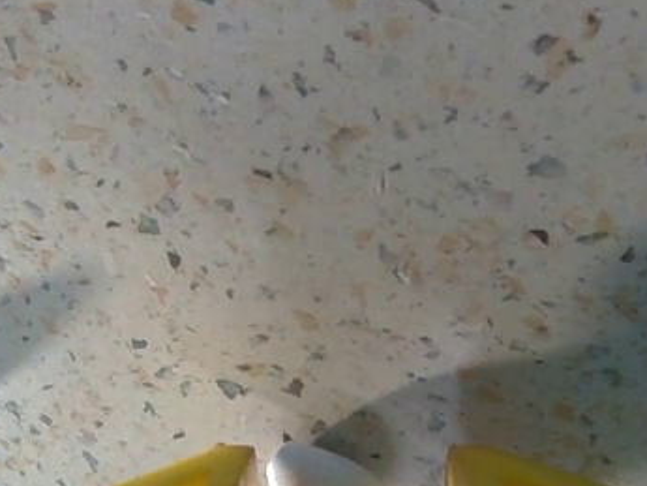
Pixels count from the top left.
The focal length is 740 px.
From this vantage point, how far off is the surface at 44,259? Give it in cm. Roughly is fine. I'd say 10 cm.
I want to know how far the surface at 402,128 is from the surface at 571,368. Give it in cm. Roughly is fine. Straight line: 4 cm.
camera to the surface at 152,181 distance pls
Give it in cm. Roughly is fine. About 9 cm.
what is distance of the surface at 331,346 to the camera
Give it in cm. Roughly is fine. About 10 cm.
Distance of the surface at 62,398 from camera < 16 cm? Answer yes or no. Yes.
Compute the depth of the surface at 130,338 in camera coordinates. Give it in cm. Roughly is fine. 11 cm.
